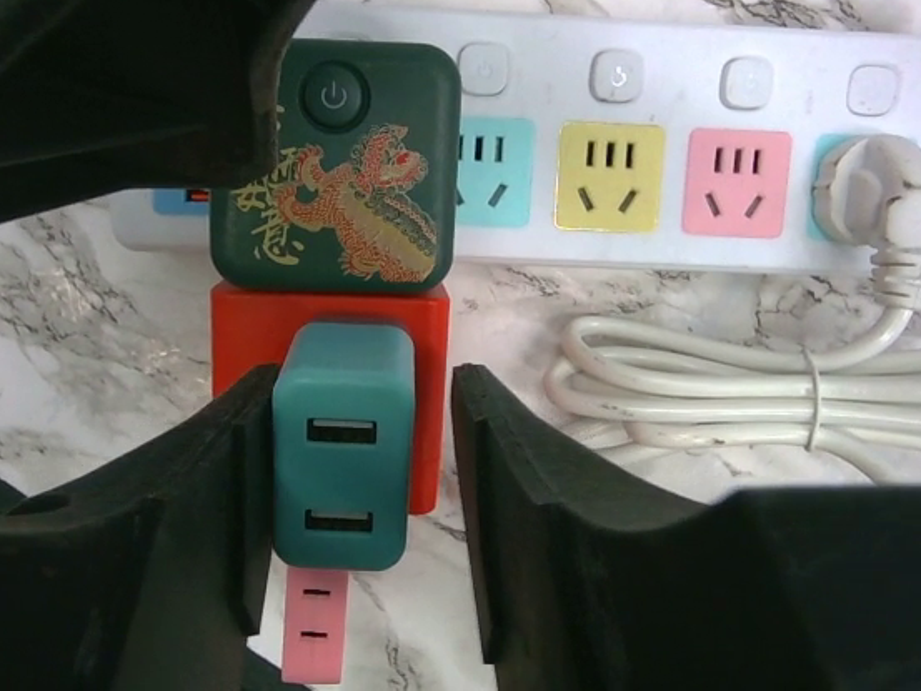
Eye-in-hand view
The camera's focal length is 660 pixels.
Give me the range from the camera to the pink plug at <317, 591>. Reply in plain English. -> Measured from the camera, the pink plug at <317, 591> is 17.0 cm away.
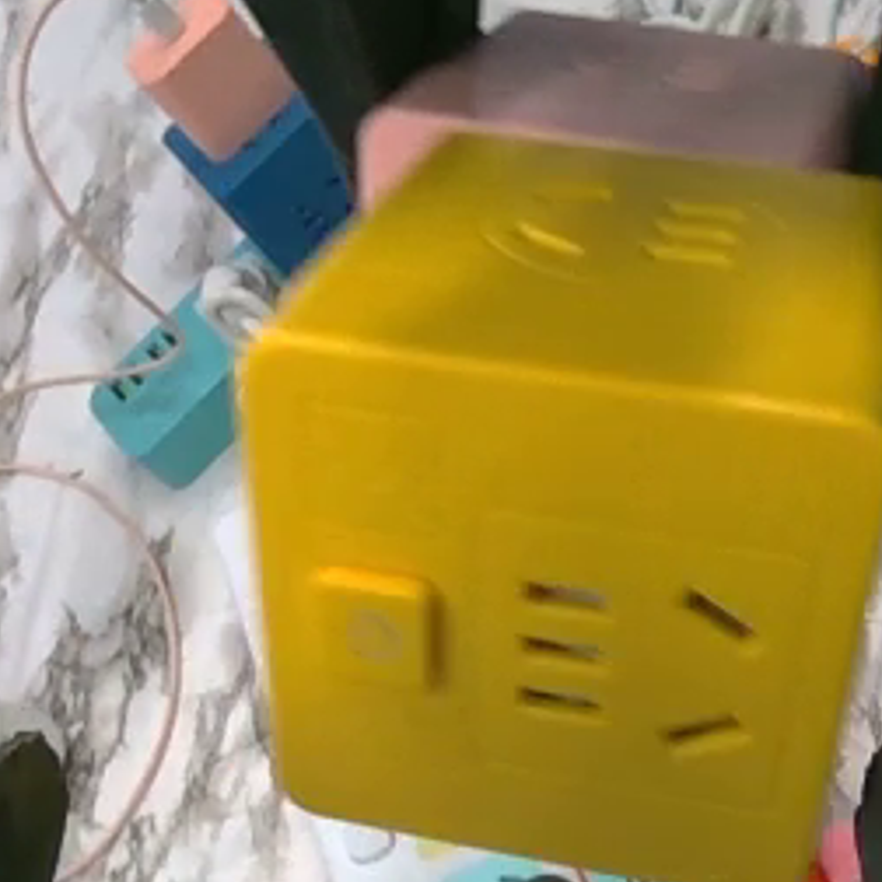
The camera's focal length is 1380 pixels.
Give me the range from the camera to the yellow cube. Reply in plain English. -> Measured from the camera, the yellow cube is 11.6 cm away.
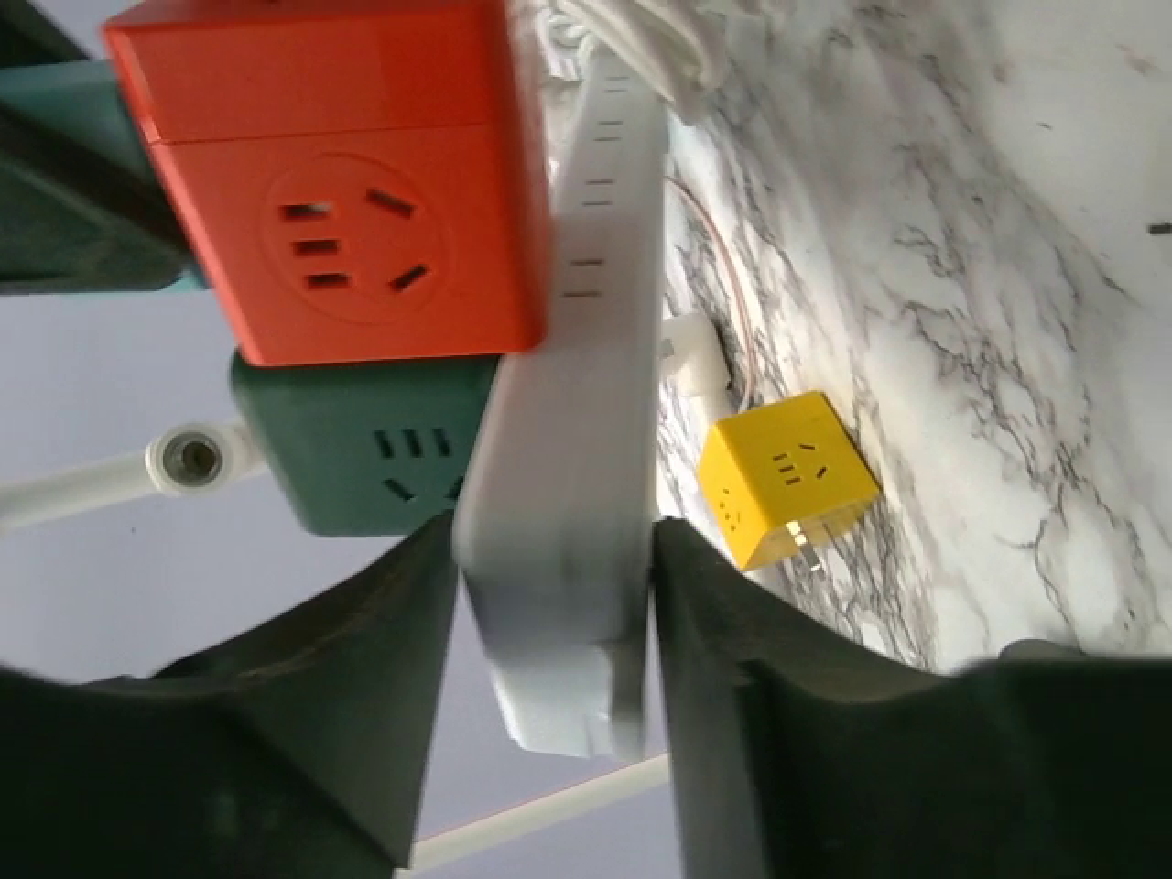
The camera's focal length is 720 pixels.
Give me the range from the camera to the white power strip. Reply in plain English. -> Measured from the camera, the white power strip is 11.1 cm away.
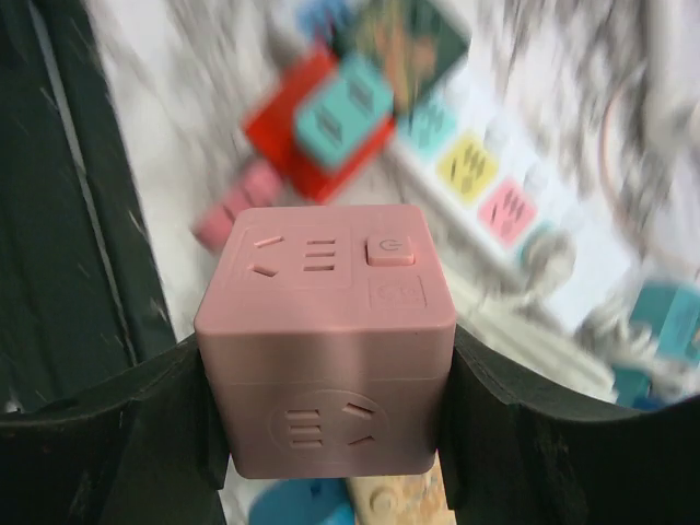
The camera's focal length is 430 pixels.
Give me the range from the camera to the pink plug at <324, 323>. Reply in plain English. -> Measured from the camera, the pink plug at <324, 323> is 9.2 cm away.
